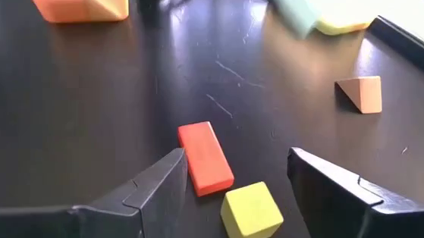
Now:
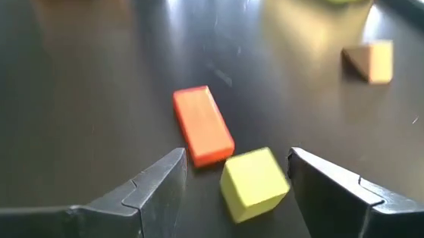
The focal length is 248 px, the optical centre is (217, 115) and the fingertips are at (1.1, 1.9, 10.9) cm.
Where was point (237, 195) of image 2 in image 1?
[235, 225]
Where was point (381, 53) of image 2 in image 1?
[371, 85]
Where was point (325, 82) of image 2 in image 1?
[320, 113]
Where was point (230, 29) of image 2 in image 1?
[231, 64]
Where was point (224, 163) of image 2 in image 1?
[224, 195]
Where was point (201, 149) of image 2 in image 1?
[203, 180]
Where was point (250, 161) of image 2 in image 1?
[248, 192]
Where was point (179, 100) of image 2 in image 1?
[183, 133]
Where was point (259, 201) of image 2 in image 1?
[256, 231]
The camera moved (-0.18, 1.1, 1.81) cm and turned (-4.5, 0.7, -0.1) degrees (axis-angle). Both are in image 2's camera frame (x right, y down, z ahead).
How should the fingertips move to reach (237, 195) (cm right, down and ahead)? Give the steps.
Match in image 1: (235, 225)
Lens distortion: small
Without the rotation = (235, 225) rotated by (4.5, -0.7, 0.1) degrees = (231, 202)
Parallax in y = 202 − 195 = 7 px, too small to triangulate
Estimated depth ≈ 14.0 cm
Right of the camera = (x − centre x) × depth / focal length = (237 − 217) × 14.0 / 248 = 1.1 cm
Down from the camera = (y − centre y) × depth / focal length = (195 − 115) × 14.0 / 248 = 4.5 cm
From the fingertips = (right, down, depth) − fingertips = (1.1, 4.5, 14.0) − (1.1, 1.9, 10.9) = (0.0, 2.6, 3.1) cm
Would closing now pinch that exact spot? no
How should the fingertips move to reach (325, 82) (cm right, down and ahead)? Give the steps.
Match in image 1: (320, 113)
Lens distortion: small
Without the rotation = (320, 113) rotated by (4.5, -0.7, 0.1) degrees = (317, 94)
Parallax in y = 94 − 82 = 12 px
Pixels from centre = 94 − 115 = -21 px
Depth = (focal length × move down − pixels from centre × move ahead) / parallax = (248 × 1.1 − (-21) × 1.81) / 12 = (272.8 − (-38.01)) / 12 = 310.81 / 12 = 25.9 cm
Right of the camera = (x − centre x) × depth / focal length = (325 − 217) × 25.9 / 248 = 11.3 cm
Down from the camera = (y − centre y) × depth / focal length = (82 − 115) × 25.9 / 248 = -3.4 cm
From the fingertips = (right, down, depth) − fingertips = (11.3, -3.4, 25.9) − (1.1, 1.9, 10.9) = (10.2, -5.3, 15.0) cm
Would closing now pinch that exact spot? no
